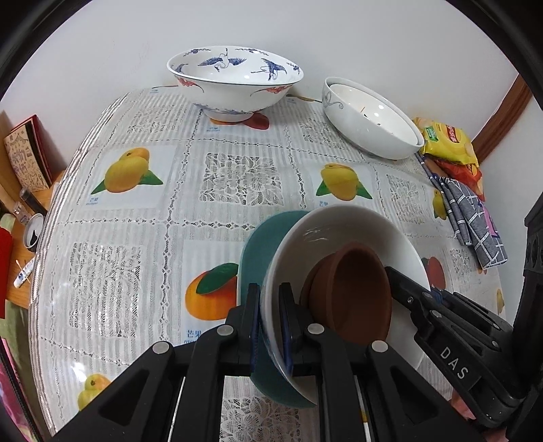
Check whether the camera can see a brown clay dish.
=> Yes
If I'm looking through this camera, how far away is the spot at (108, 283)? (in inches)
=> Around 5.3 inches
I'd like the distance from the camera to the spot at (294, 183). (in inches)
=> Around 8.5 inches
